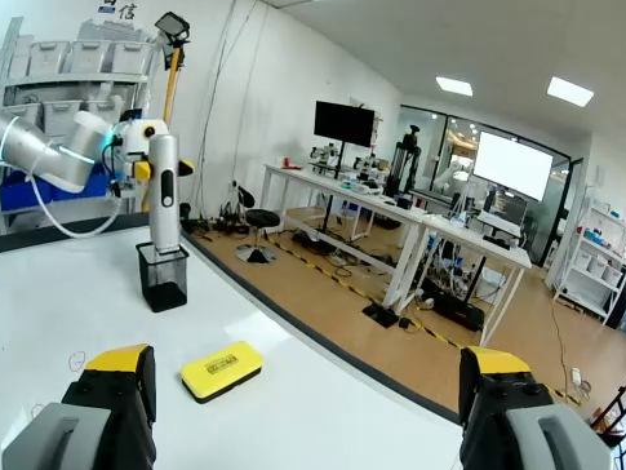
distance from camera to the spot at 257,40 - 2465 millimetres
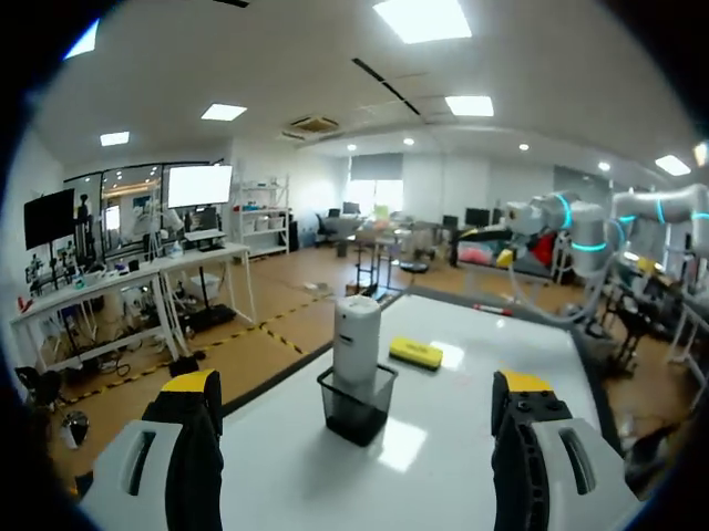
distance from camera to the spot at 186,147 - 3549 millimetres
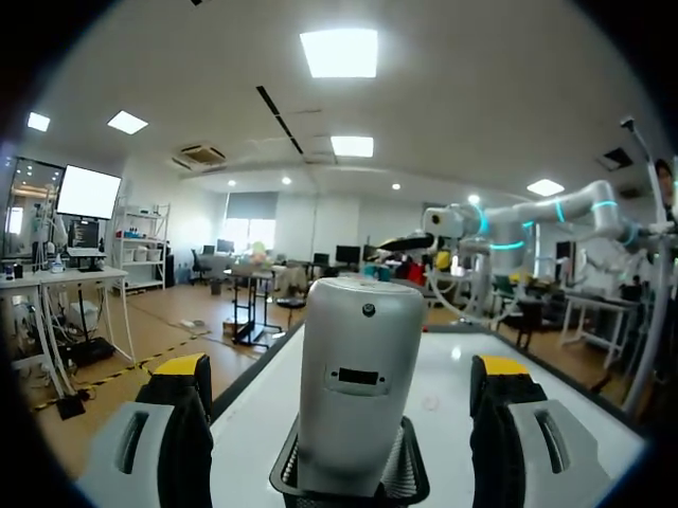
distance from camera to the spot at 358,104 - 2035 millimetres
